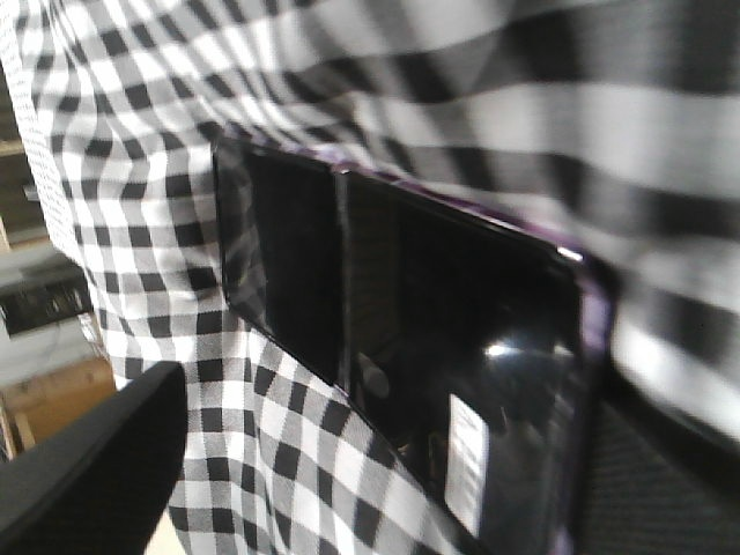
<question>How far would the fingers have to move in a straight line to touch the phone near column 463, row 335? Tell me briefly.</question>
<answer>About 2.4 centimetres straight-line.</answer>
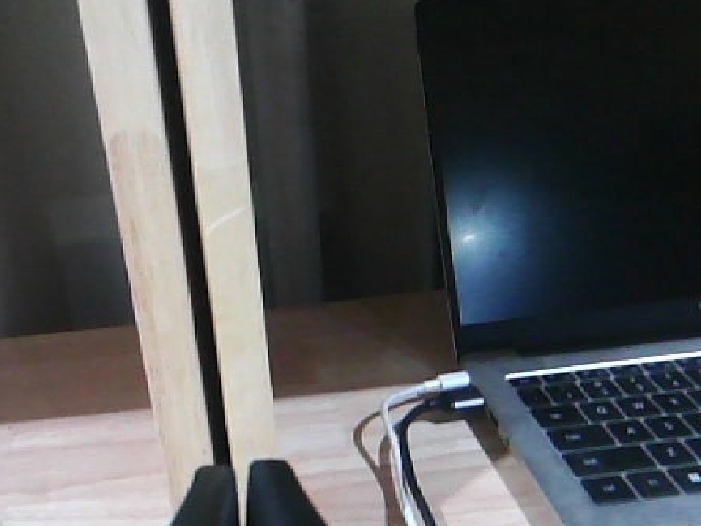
<question>How far would the fingers have to move in a straight line to touch the pale upright post near column 169, row 214? Tell me briefly.</question>
<answer>About 13.6 centimetres straight-line.</answer>
